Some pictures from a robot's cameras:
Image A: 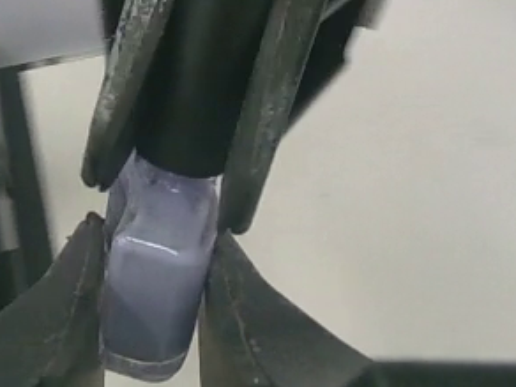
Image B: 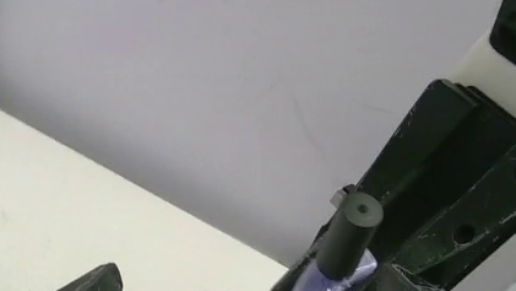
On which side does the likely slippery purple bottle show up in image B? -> Right
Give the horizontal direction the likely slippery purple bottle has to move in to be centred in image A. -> Right
